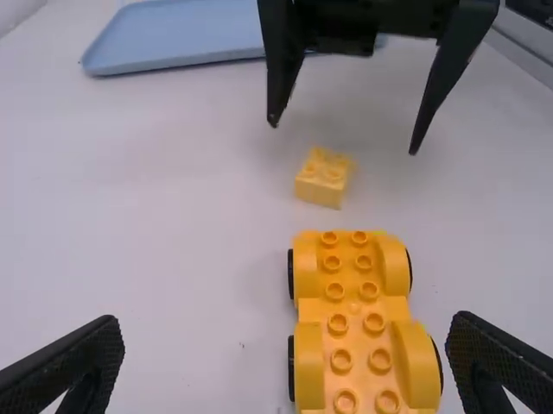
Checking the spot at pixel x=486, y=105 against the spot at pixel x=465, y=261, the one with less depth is the spot at pixel x=465, y=261.
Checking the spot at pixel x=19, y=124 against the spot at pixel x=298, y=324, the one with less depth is the spot at pixel x=298, y=324.
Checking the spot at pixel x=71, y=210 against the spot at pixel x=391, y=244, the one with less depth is the spot at pixel x=391, y=244.
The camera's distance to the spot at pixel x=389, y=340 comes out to 14.5 cm.
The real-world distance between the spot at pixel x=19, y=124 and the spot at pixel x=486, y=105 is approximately 45.6 cm.
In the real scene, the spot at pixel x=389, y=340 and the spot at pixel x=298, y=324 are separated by 4.0 cm, point to point.
